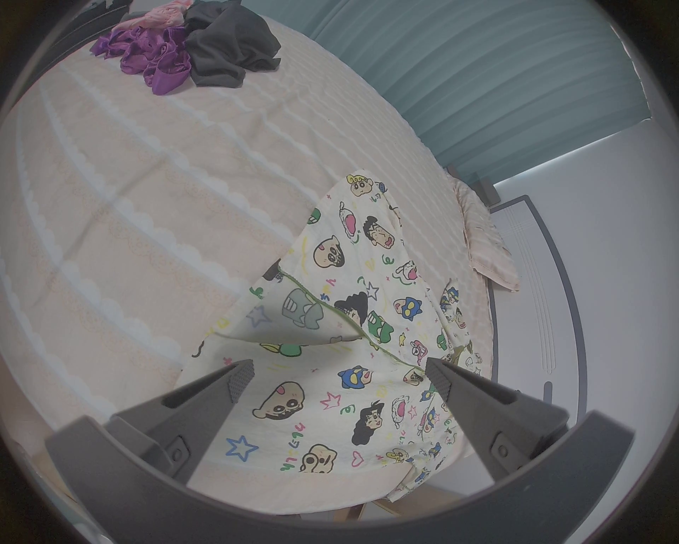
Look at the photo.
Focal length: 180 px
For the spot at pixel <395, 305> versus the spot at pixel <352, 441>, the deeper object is the spot at pixel <395, 305>.
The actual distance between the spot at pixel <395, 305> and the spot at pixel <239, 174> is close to 0.281 metres.
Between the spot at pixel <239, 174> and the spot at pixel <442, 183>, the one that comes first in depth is the spot at pixel <239, 174>.
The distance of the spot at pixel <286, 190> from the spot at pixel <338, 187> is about 0.090 metres.
